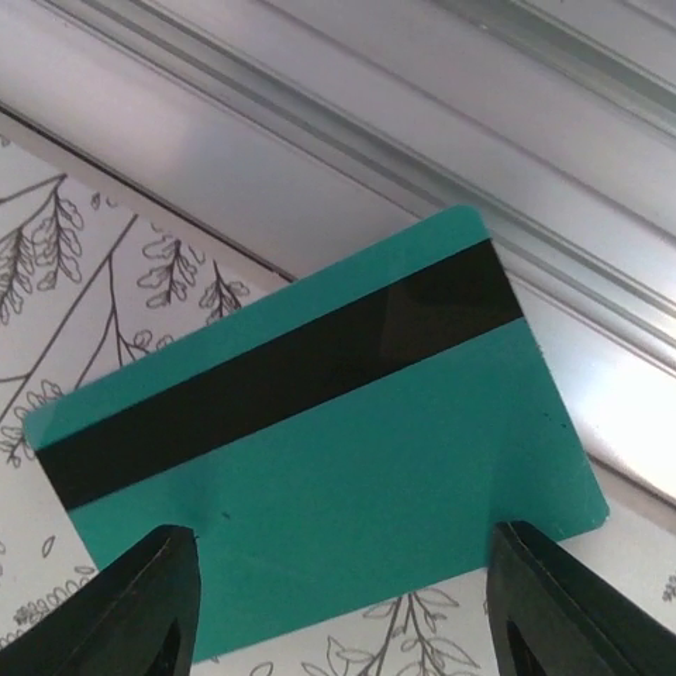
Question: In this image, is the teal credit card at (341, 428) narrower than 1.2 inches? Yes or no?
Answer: no

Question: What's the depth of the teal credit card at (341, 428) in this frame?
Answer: It's 93 millimeters away.

